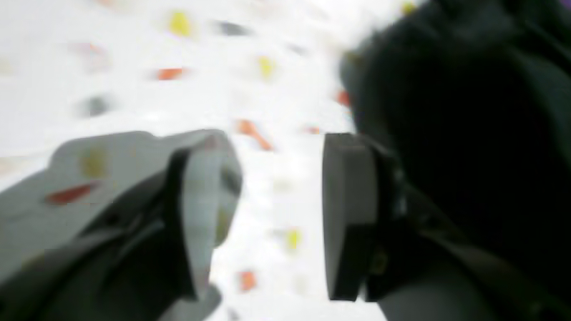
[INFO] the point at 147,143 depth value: 13.5 cm
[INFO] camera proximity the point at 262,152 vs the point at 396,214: the point at 396,214
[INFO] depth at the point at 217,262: 14.1 cm
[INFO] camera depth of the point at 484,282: 6.3 cm
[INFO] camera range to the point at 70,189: 12.0 cm
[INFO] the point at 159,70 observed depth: 13.9 cm
